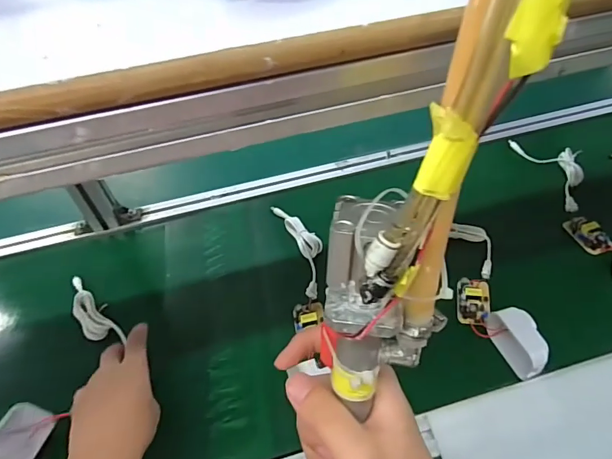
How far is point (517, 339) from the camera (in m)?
0.449
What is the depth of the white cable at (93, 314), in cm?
57.0
